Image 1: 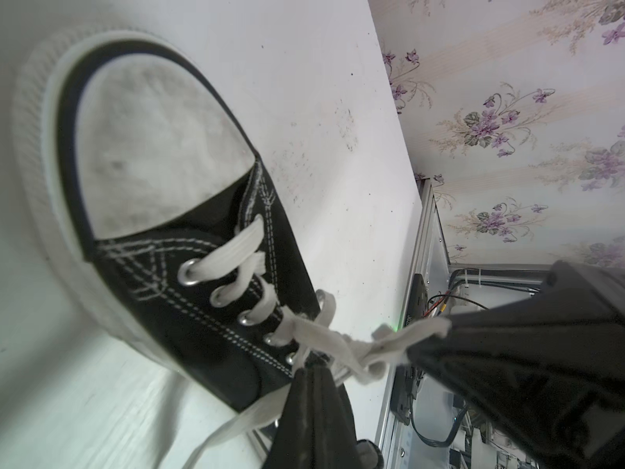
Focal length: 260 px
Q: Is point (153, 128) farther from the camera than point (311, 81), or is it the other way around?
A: Probably point (311, 81).
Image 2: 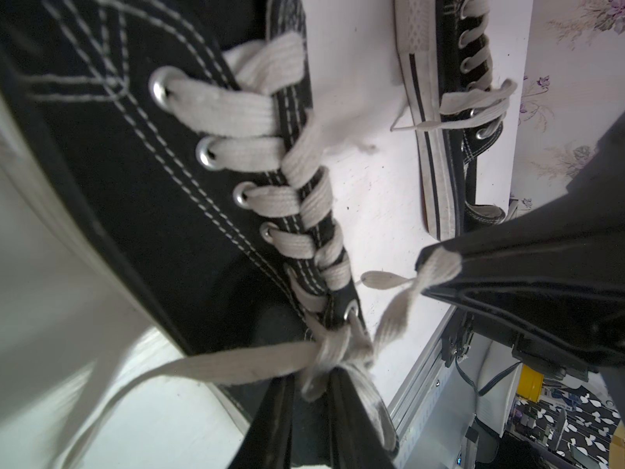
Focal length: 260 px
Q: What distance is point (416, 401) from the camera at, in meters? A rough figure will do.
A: 0.36 m or so.
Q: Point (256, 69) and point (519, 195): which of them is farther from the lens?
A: The farther one is point (519, 195).
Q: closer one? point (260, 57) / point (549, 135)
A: That would be point (260, 57).
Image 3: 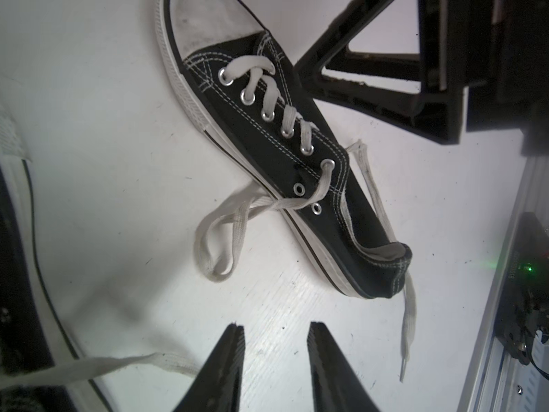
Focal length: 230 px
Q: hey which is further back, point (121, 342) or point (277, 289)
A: Point (277, 289) is the more distant one.
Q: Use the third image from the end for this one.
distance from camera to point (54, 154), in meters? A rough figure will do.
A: Around 0.06 m.
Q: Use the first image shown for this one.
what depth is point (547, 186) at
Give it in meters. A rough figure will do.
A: Approximately 0.49 m.
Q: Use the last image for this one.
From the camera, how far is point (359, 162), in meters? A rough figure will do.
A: It's roughly 0.23 m from the lens.
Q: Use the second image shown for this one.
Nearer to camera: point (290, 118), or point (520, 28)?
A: The nearer one is point (290, 118).
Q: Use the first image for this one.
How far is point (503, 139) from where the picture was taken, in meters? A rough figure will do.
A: About 0.46 m.
